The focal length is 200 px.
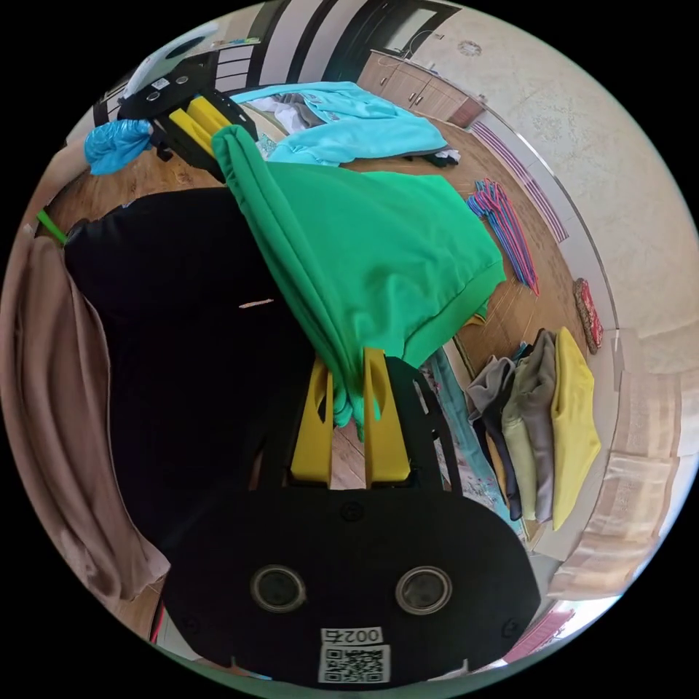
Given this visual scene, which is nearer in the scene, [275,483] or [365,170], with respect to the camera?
[275,483]

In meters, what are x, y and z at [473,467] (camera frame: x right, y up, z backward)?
(0.295, -0.275, -0.401)

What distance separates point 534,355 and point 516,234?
500 millimetres

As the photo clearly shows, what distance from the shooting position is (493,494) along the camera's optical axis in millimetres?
399

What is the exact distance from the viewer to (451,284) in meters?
0.289

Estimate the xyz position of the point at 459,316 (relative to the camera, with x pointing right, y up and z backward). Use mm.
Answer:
(165, 60, -289)

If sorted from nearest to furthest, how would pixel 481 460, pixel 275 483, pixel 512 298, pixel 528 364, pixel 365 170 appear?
pixel 275 483, pixel 528 364, pixel 365 170, pixel 481 460, pixel 512 298

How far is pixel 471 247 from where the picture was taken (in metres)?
0.327

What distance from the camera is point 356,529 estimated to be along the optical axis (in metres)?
0.040

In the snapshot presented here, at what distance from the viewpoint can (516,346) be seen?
40.8 cm

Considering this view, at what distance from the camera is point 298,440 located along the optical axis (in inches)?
2.69

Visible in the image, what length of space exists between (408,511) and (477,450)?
44.5 centimetres

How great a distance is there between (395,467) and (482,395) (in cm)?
31.8

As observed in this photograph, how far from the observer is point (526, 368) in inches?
10.08

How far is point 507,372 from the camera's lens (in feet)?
1.033

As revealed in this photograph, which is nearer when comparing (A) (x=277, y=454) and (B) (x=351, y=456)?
(A) (x=277, y=454)

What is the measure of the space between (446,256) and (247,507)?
0.363 meters

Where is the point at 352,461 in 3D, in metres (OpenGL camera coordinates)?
(-0.002, -0.426, -0.753)

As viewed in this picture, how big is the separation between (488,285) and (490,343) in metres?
0.115

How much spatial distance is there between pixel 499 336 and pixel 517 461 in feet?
0.872

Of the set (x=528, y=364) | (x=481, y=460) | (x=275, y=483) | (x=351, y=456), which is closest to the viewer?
(x=275, y=483)

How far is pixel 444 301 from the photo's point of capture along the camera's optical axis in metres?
0.279

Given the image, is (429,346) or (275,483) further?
(429,346)
